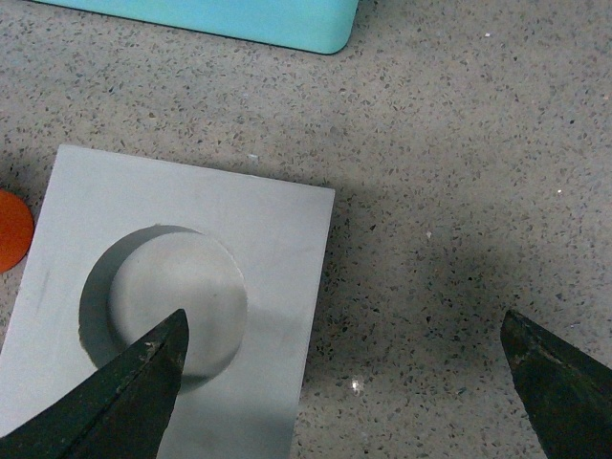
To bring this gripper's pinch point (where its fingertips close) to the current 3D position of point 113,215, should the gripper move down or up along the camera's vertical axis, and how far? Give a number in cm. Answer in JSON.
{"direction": "up", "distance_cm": 2.8}

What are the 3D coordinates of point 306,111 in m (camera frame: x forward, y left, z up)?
(0.201, 0.000, 0.065)

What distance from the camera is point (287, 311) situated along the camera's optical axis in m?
0.110

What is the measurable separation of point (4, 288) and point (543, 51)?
1.013 feet

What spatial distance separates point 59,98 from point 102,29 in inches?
1.81

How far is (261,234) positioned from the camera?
0.378 ft

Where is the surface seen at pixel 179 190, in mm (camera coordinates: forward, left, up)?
(118, 40, 13)

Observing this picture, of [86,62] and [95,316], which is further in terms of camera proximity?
[86,62]

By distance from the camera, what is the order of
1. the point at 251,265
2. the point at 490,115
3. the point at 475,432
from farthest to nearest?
the point at 490,115, the point at 475,432, the point at 251,265

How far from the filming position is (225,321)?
122 mm

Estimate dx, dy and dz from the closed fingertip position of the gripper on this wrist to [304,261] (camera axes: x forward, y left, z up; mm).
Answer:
(12, 9, 14)

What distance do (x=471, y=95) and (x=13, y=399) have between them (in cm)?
23.1

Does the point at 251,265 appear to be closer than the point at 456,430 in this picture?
Yes

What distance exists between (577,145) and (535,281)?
0.076 m

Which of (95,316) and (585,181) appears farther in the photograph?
(585,181)

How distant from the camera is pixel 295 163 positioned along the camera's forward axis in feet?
0.649

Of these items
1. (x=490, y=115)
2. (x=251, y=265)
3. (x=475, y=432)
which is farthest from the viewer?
(x=490, y=115)

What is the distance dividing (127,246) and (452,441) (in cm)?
16.6

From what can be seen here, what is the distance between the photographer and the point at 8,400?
10.9 cm

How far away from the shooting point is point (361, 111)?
20.1 centimetres

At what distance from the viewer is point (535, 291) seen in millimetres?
186

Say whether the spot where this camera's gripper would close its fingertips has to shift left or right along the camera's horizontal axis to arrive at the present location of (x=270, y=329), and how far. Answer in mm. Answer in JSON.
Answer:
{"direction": "left", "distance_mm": 19}

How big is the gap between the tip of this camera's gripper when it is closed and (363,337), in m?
0.090

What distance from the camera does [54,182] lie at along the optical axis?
118 millimetres

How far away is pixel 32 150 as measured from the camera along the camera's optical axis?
0.201 meters

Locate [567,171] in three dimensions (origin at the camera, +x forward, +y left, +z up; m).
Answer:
(0.195, -0.135, 0.032)

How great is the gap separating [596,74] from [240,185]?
207mm
